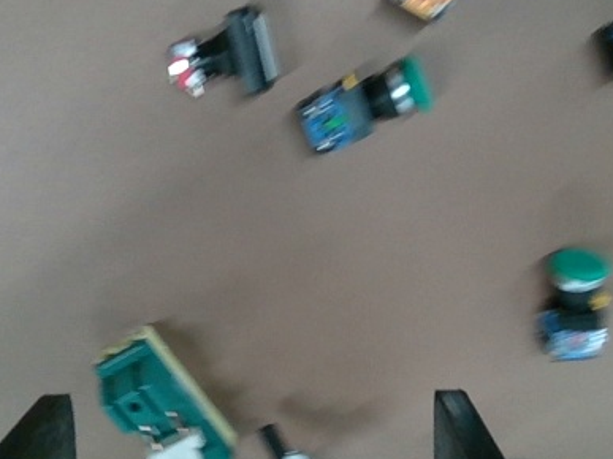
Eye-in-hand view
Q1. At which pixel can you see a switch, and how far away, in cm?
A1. 157,401, 42.7 centimeters

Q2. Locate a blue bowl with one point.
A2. No blue bowl in view, so I can't say.

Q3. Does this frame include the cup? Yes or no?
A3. no

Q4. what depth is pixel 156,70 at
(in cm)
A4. 38.3 centimeters

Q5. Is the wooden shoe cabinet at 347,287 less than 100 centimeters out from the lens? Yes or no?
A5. The camera can't see the wooden shoe cabinet from here.

